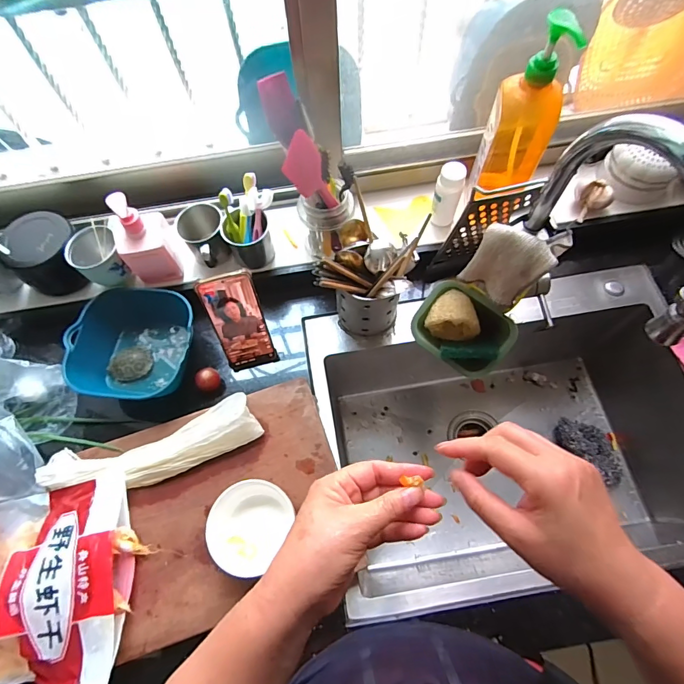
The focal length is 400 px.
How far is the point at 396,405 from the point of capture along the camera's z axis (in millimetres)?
831

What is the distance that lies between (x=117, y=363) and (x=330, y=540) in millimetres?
513

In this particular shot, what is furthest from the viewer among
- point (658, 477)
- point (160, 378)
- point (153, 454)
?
point (658, 477)

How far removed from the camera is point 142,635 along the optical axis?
472mm

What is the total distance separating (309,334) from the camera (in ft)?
2.917

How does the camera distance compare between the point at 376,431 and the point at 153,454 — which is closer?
the point at 153,454

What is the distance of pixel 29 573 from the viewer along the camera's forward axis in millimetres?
471

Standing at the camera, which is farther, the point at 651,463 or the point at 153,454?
the point at 651,463

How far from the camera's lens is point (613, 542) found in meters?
0.256

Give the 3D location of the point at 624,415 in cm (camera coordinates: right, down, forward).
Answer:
(53.3, 14.0, 76.0)

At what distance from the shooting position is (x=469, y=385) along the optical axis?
84.8 centimetres

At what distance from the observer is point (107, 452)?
1.831ft

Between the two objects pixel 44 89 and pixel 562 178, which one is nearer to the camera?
pixel 562 178

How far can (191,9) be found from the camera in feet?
2.062

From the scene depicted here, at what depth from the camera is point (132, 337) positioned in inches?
26.59

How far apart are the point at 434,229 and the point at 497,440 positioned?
465 mm

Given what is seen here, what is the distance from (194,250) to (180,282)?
0.058 metres

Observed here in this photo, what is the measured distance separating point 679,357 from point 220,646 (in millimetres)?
740

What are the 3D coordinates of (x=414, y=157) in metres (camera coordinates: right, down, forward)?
(0.123, -0.315, 0.704)

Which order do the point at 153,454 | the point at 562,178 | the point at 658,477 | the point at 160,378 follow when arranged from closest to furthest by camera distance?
the point at 562,178 → the point at 153,454 → the point at 160,378 → the point at 658,477

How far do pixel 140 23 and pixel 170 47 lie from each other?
48mm

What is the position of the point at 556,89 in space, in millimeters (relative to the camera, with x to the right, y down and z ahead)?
(269, -316, 520)

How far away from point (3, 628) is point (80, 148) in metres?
0.792
